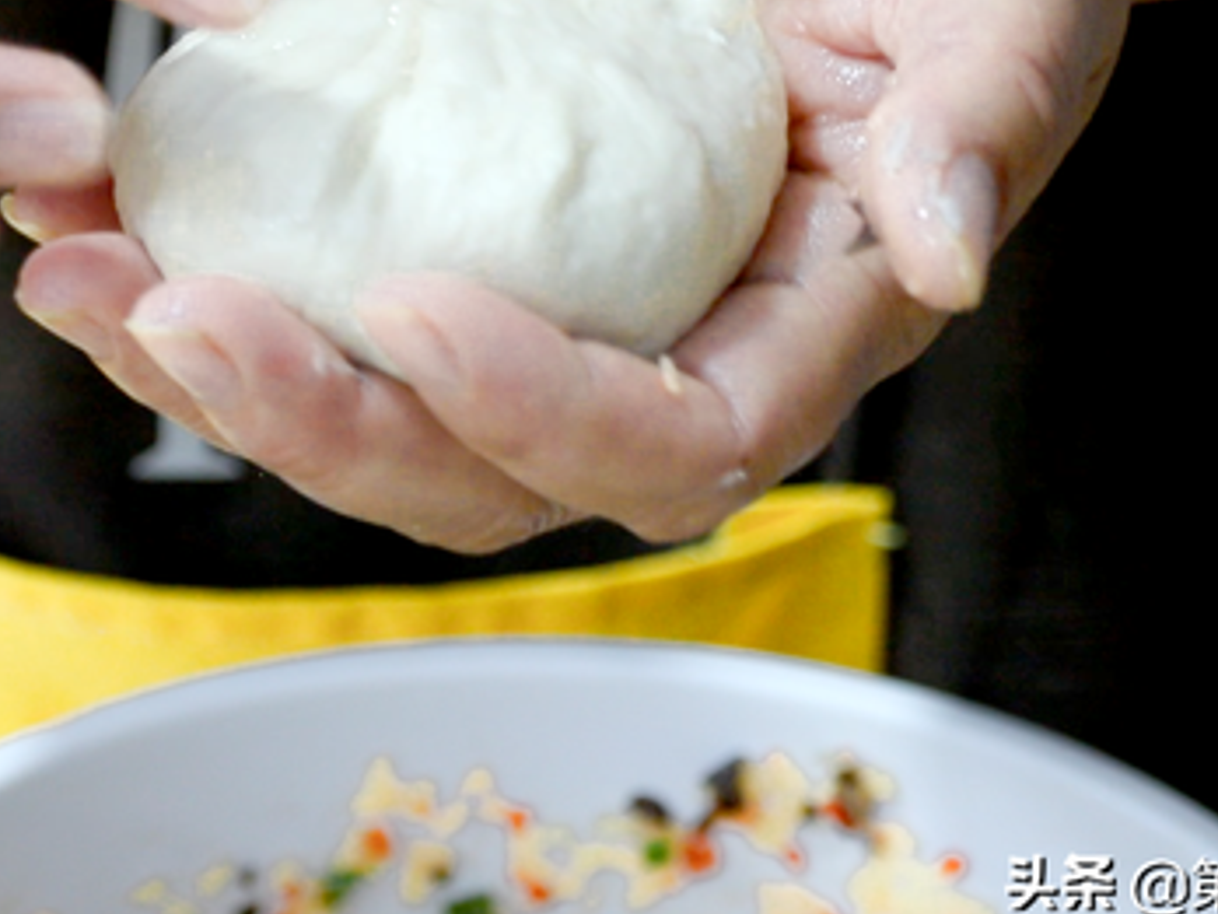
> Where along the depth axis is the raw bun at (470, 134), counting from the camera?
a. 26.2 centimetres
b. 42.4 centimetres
a. 26.2 centimetres
